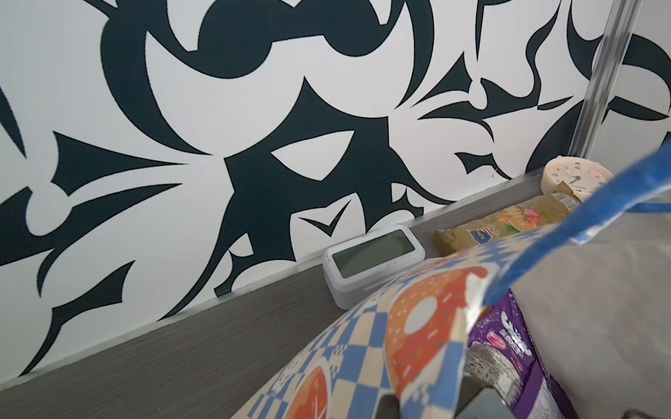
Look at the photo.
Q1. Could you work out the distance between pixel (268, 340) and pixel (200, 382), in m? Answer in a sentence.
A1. The straight-line distance between pixel (268, 340) and pixel (200, 382) is 0.081 m.

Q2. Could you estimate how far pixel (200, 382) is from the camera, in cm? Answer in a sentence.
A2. The z-distance from the camera to pixel (200, 382) is 43.7 cm.

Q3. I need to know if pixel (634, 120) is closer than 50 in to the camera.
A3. yes

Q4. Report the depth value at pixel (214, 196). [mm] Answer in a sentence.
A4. Seen from the camera, pixel (214, 196) lies at a depth of 497 mm.

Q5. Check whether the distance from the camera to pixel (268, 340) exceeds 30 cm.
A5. yes

